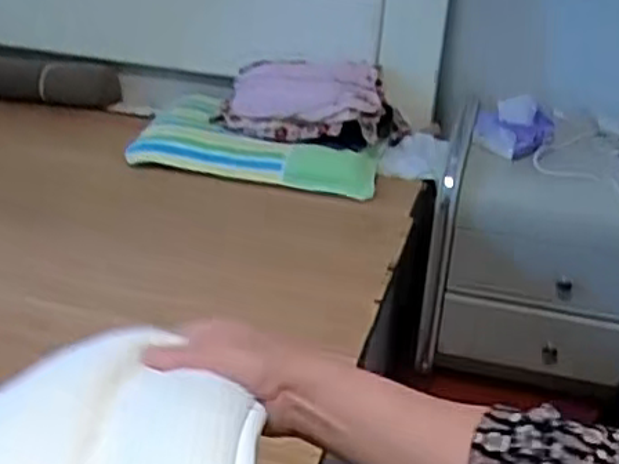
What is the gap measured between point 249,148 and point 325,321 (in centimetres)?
49.8

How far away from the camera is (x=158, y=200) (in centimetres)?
157.6

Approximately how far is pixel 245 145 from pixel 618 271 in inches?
27.86

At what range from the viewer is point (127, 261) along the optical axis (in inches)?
60.87

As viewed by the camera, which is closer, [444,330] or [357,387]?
[357,387]

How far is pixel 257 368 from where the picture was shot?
0.534m

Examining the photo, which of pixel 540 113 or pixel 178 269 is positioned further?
pixel 540 113

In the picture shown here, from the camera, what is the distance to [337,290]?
1187 mm

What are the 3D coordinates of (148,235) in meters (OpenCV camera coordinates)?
(-0.320, 0.007, 1.612)

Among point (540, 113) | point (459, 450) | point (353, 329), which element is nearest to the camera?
point (459, 450)

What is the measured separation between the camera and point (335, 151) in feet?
4.942

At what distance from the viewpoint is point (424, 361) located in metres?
1.664

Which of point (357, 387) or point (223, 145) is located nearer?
point (357, 387)

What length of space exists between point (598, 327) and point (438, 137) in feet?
1.580

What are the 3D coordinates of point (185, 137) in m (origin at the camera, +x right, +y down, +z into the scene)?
(-0.236, -0.180, 1.546)

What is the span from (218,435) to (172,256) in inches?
44.73

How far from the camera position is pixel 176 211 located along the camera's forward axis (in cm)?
157.2

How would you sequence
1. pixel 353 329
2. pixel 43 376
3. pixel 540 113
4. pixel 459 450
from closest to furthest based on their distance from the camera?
pixel 459 450, pixel 43 376, pixel 353 329, pixel 540 113

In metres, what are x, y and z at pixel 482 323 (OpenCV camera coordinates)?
(0.322, 0.171, 1.509)

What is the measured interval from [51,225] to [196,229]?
276 mm

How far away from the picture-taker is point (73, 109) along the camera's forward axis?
1842 millimetres

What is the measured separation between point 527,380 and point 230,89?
0.855 meters

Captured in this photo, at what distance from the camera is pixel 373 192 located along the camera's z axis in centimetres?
146.9
